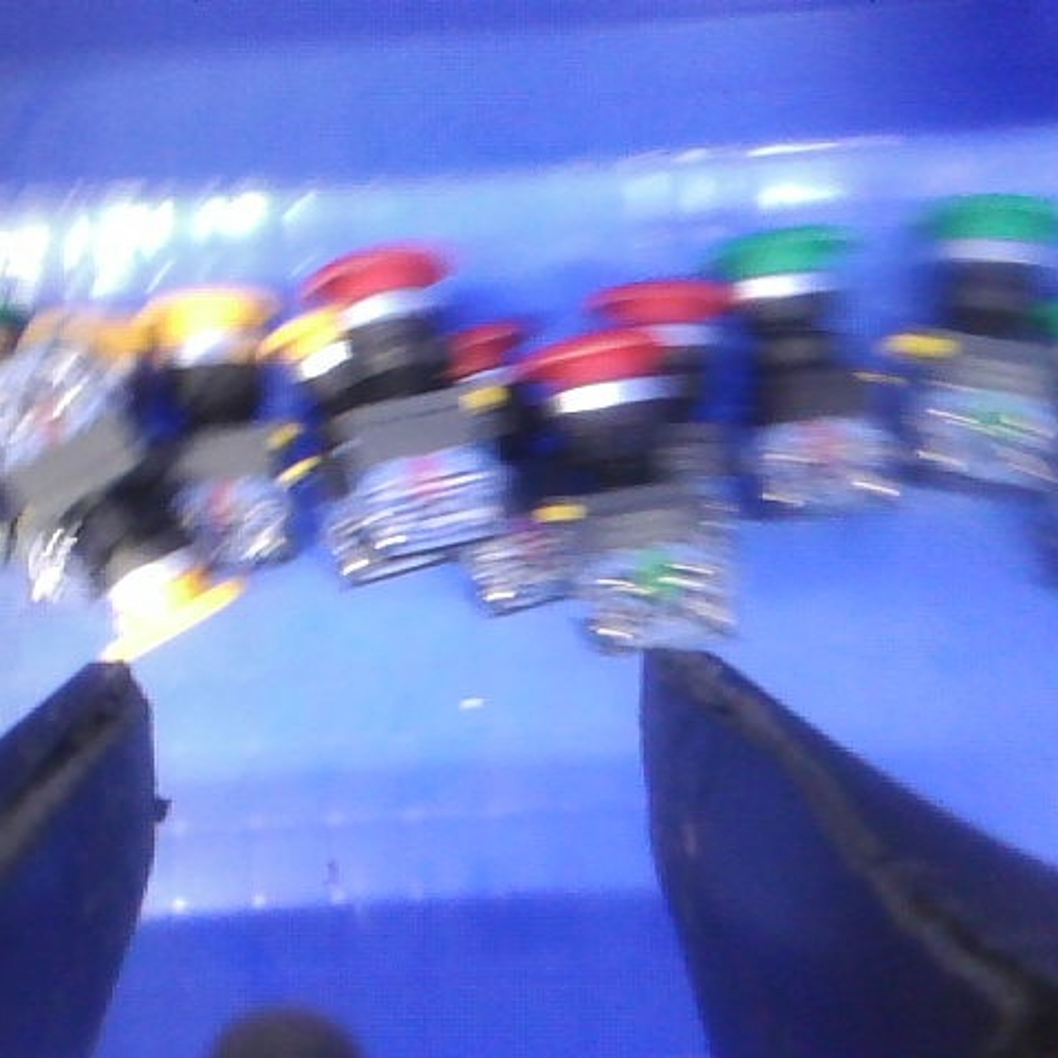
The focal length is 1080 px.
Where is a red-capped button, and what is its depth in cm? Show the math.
Position in the image: (380, 270)
Edge pixels: (303, 289), (441, 258)
Span in the image = sqrt((441 - 303)**2 + (289 - 258)**2) = 141 px
Actual span ~ 3.5 cm
Depth = focal length * actual span / span in the image = 1080 * 3.5 / 141 = 26.8 cm
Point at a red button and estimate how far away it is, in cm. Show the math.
Position in the image: (605, 353)
Edge pixels: (521, 371), (660, 347)
Span in the image = sqrt((660 - 521)**2 + (371 - 347)**2) = 141 px
Actual span ~ 3.4 cm
Depth = focal length * actual span / span in the image = 1080 * 3.4 / 141 = 26.0 cm
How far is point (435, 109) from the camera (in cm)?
32.9
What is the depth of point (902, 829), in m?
0.08
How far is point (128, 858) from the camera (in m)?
0.11
